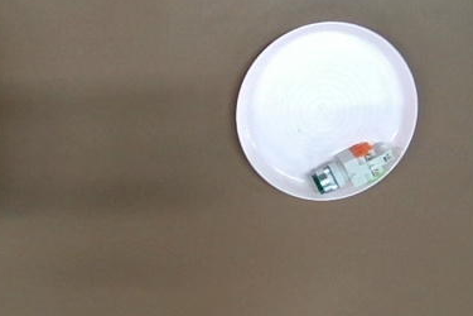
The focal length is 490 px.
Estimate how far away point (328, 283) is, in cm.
57.1
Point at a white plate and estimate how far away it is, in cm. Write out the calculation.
Location: (331, 89)
Edge pixels: (286, 193), (367, 29)
Size in pixels = √((367 − 286)² + (193 − 29)²) = 183 px
Real size ≈ 18.6 cm
Distance from the camera = focal length × real size ÷ size in pixels = 490 × 18.6 ÷ 183 = 49.8 cm
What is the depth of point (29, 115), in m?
0.529
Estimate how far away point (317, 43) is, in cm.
49.3
